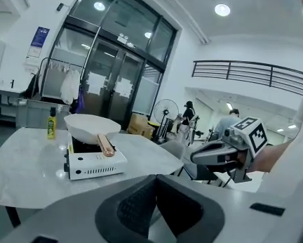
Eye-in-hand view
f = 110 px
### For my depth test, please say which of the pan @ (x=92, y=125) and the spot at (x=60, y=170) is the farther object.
The pan @ (x=92, y=125).

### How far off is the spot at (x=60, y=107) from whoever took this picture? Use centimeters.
170.9 cm.

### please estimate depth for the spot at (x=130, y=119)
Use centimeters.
About 362.0 cm.

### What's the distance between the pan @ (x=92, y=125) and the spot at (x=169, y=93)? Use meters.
Close to 3.723 m.

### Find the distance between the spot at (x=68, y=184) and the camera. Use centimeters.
Estimated at 31.4 cm.

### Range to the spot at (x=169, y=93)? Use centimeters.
Depth: 401.4 cm.

